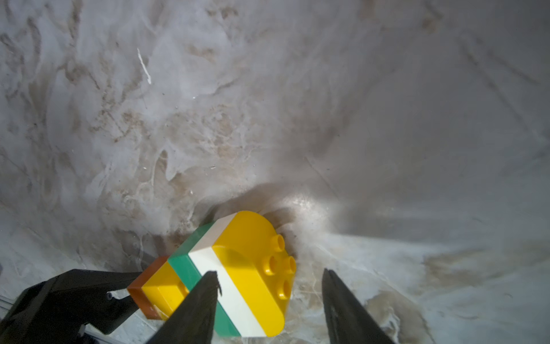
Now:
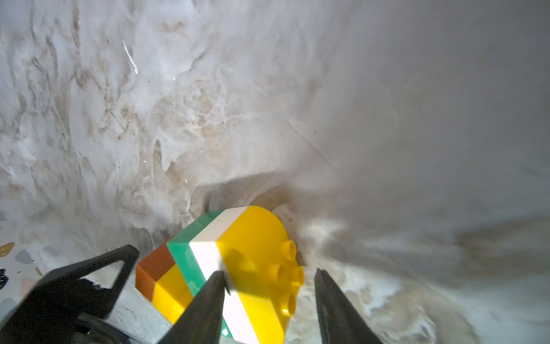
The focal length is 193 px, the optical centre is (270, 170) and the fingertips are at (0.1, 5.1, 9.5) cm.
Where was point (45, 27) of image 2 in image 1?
[29, 8]
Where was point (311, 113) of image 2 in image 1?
[327, 153]
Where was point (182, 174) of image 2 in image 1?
[188, 186]
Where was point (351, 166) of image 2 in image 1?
[354, 200]
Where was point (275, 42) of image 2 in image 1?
[304, 91]
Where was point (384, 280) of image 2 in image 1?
[366, 287]
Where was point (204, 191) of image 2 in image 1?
[210, 204]
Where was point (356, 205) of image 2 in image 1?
[353, 230]
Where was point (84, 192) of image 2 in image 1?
[55, 187]
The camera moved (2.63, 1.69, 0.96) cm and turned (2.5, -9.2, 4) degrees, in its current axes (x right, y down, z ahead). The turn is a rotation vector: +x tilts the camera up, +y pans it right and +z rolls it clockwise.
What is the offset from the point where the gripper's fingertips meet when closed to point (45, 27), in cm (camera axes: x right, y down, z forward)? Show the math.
In image 1: (29, 8)
Lens distortion: small
With the camera's turn undone = (29, 8) rotated by (-2.5, 9.2, -4) degrees = (93, 58)
Parallax in x = 93 - 45 = 48 px
Pixels from centre = 93 - 270 = -177 px
Depth = (focal length * move right - pixels from centre * move ahead) / parallax = (193 * 2.63 - (-177) * 0.96) / 48 = (507.59 - (-169.92)) / 48 = 677.51 / 48 = 14.1 cm
Right of the camera ≈ -16.5 cm
Down from the camera ≈ -9.8 cm
Offset = (right, down, depth) - fingertips = (-16.5, -9.8, 14.1) - (0.1, 5.1, 9.5) = (-16.6, -14.9, 4.6) cm
Between the fingers? no
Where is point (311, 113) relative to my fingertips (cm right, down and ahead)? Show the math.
In image 1: (327, 153)
Lens distortion: small
With the camera's turn undone = (327, 153) rotated by (-2.5, 9.2, -4) degrees = (361, 155)
Parallax in x = 361 - 311 = 50 px
Pixels from centre = 361 - 270 = 91 px
Depth = (focal length * move right - pixels from centre * move ahead) / parallax = (193 * 2.63 - 91 * 0.96) / 50 = (507.59 - 87.36) / 50 = 420.23 / 50 = 8.4 cm
Right of the camera ≈ 1.8 cm
Down from the camera ≈ -2.3 cm
Offset = (right, down, depth) - fingertips = (1.8, -2.3, 8.4) - (0.1, 5.1, 9.5) = (1.7, -7.4, -1.1) cm
Between the fingers? no
